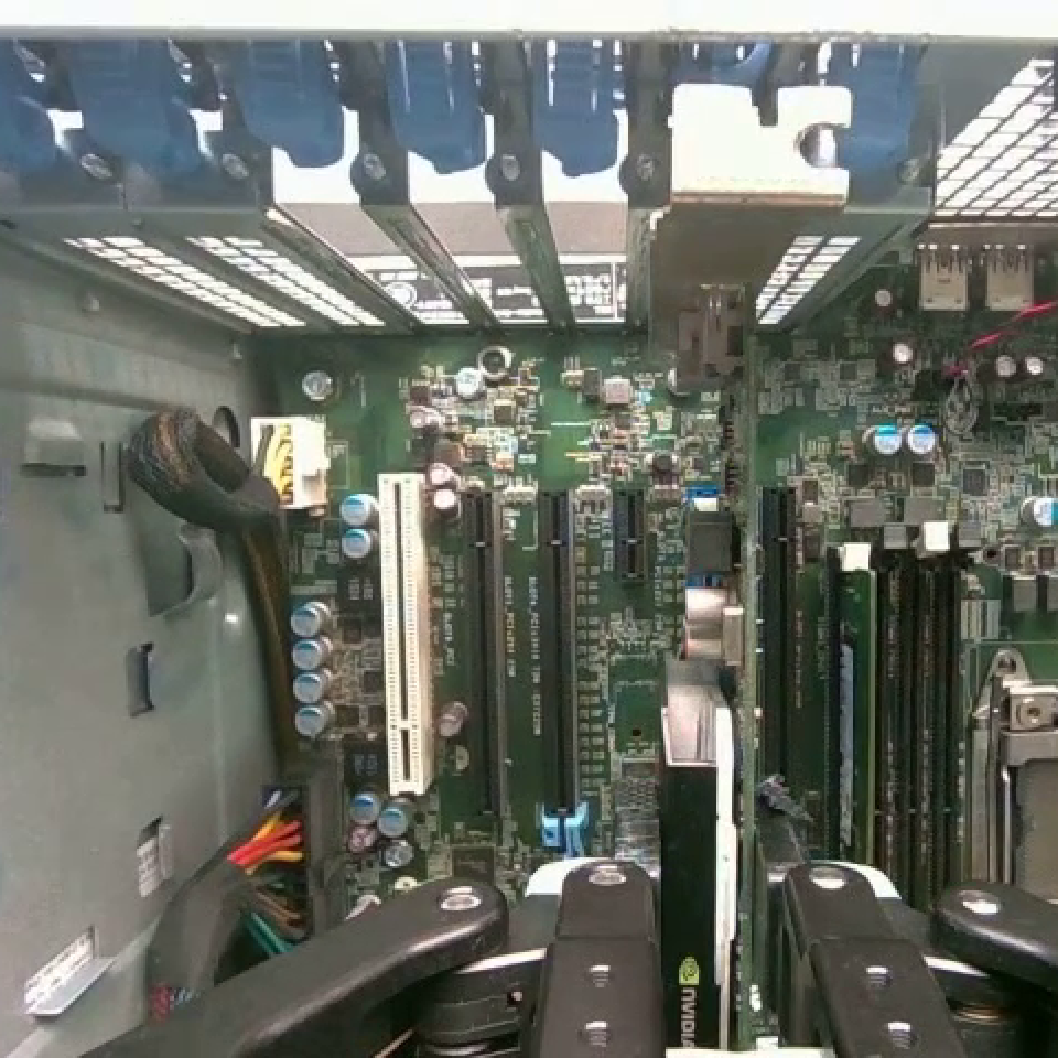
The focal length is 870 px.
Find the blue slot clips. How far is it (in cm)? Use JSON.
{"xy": [433, 100], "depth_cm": 11.6}
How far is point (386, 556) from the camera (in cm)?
23.0
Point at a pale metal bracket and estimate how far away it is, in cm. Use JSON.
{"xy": [730, 164], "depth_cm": 11.1}
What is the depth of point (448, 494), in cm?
23.1
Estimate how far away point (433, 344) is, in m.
0.238
